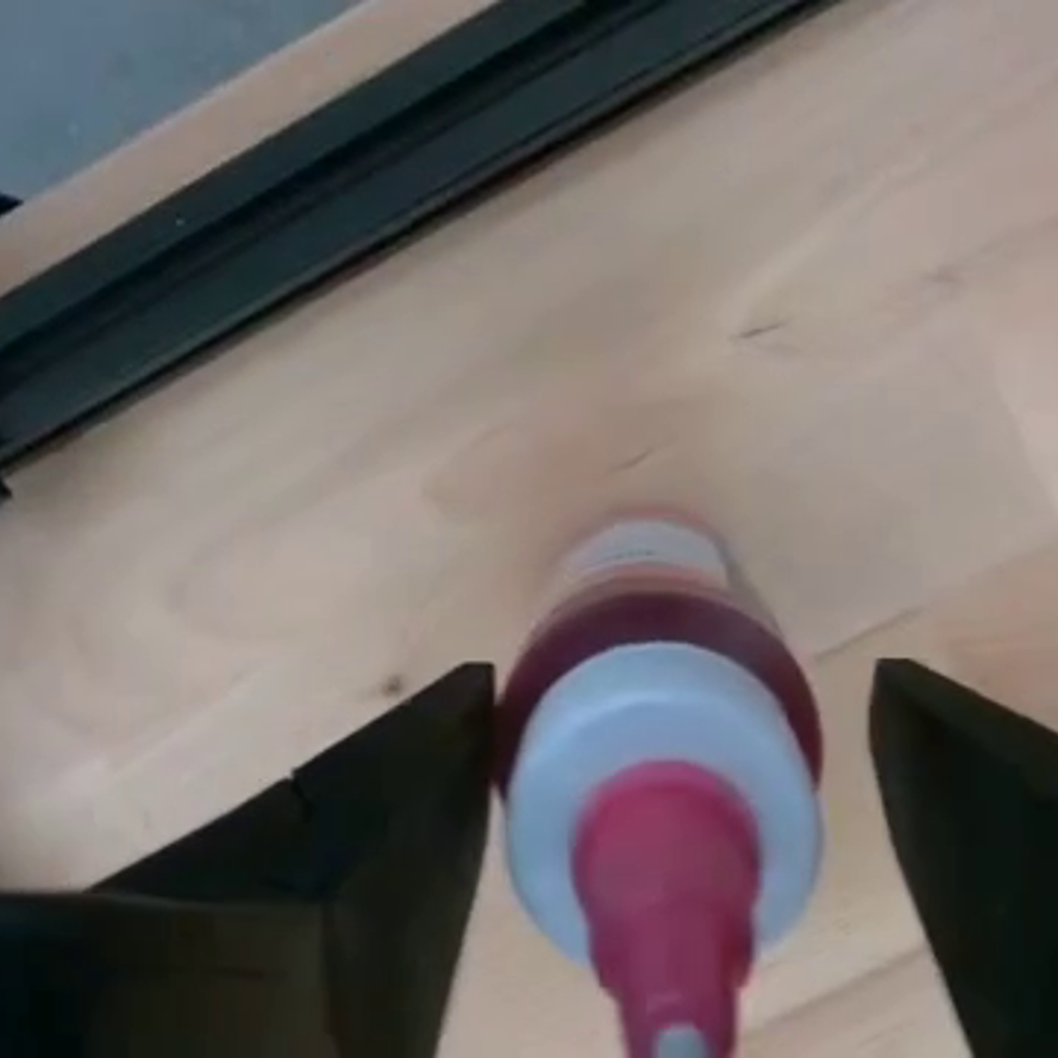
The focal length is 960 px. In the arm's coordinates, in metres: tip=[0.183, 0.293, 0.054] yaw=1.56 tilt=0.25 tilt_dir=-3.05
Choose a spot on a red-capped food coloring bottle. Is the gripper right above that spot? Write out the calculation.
Red-capped food coloring bottle: at (653, 771)
Where the gripper would land: (696, 705)
Offset right in the picture ≈ -0.005 m
Offset up in the picture ≈ 0.005 m, ignoring height (the point only appears below the landing spot because of the viewpoint)
Picture right, in the arm's axes = (cos(yaw), sin(yaw)) = (cos(1.56), sin(1.56)) = (0.011, 1.000)
Picture up, in the arm's axes = (-sin(yaw), cos(yaw)) = (-1.000, 0.011)
Move = offset right · picture right + offset up · picture up = -0.005 · (0.011, 1.000) + 0.005 · (-1.000, 0.011) = (-0.005, -0.005) m
Goal = tip + move = (0.183, 0.293) + (-0.005, -0.005) = (0.178, 0.288) m
Length of the move = √((-0.005)² + (-0.005)²) = 0.007 m
Lined up (within 0.02 m)? 0.007 < 0.02, so yes
